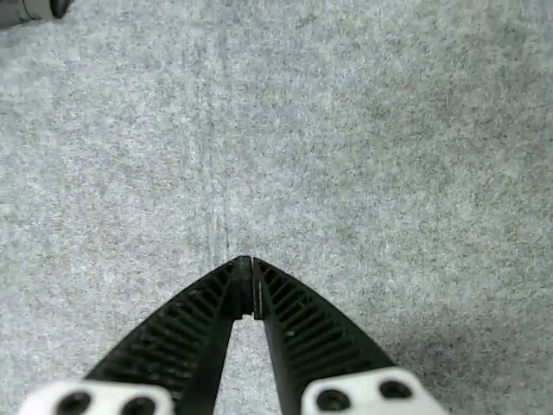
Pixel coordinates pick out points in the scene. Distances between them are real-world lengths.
Between the spot at pixel x=155, y=296 and the spot at pixel x=490, y=105, the distance is 21.2 cm.
Between the spot at pixel x=278, y=226 and the spot at pixel x=495, y=230, the distance is 11.5 cm.
Between the spot at pixel x=448, y=163 and the spot at pixel x=286, y=57, the distance is 10.0 cm.
From the lens, the spot at pixel x=155, y=296 is about 23.9 cm away.
The camera sees the spot at pixel x=448, y=163 at a depth of 20.5 cm.
Relative to the camera, the spot at pixel x=286, y=57 sits at a depth of 20.1 cm.
From the lens, the spot at pixel x=278, y=226 is about 22.0 cm away.
The spot at pixel x=490, y=105 has a depth from the camera of 19.7 cm.
